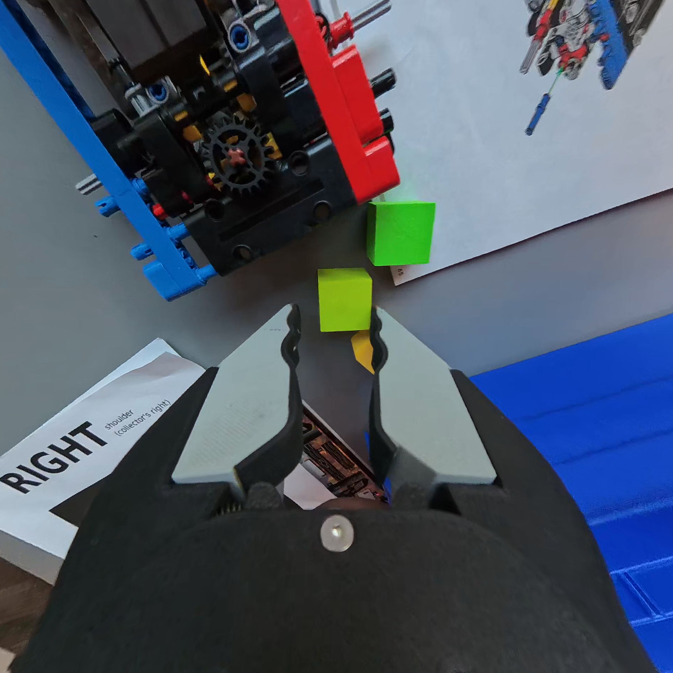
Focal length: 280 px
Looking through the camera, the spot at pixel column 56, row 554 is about 23.6 centimeters away.
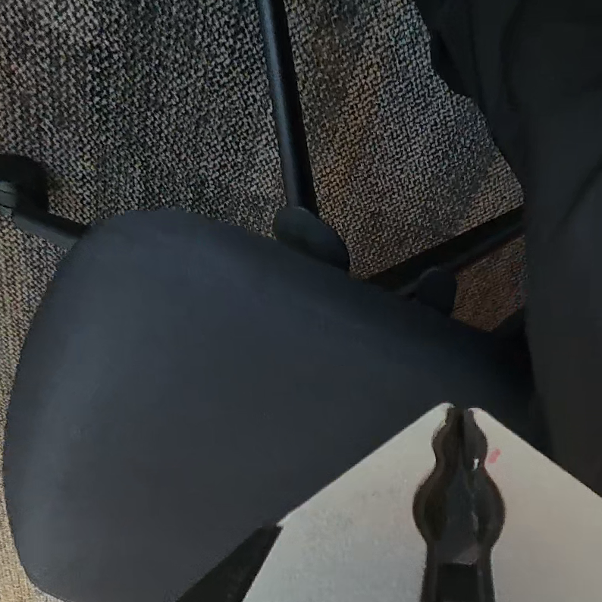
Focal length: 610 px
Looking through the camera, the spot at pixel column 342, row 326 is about 40.7 centimeters away.
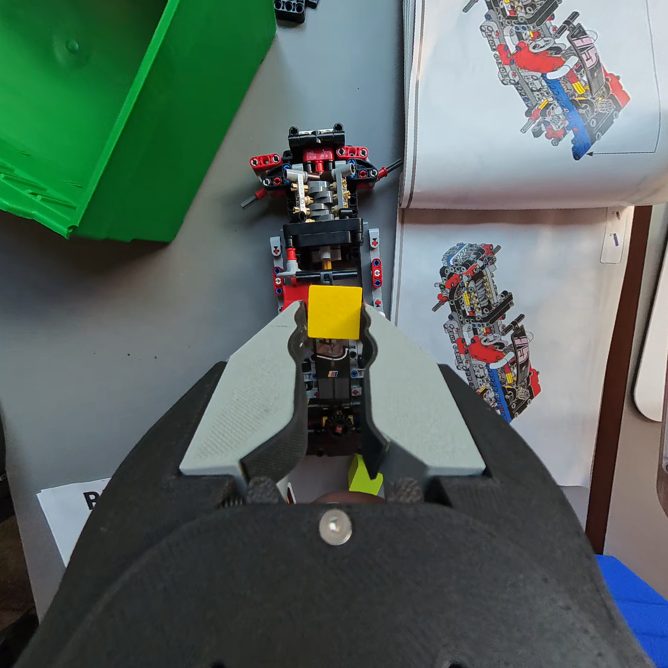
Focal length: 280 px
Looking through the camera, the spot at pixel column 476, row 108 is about 19.4 centimeters away.
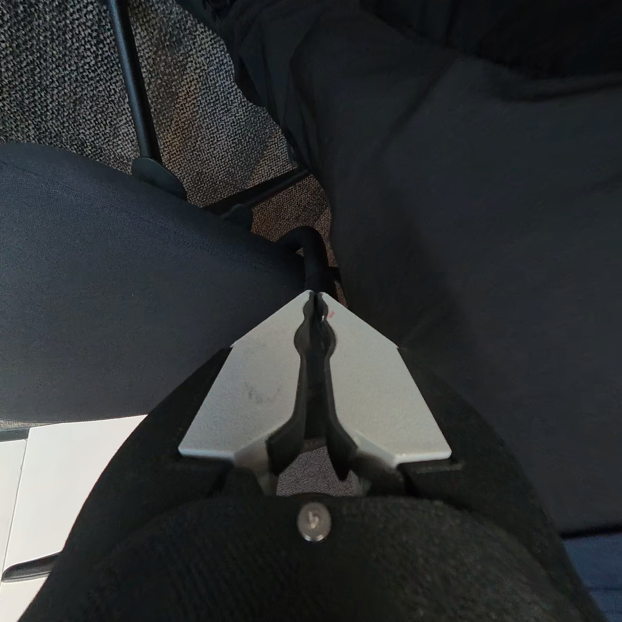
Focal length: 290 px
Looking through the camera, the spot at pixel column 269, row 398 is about 7.7 centimeters away.
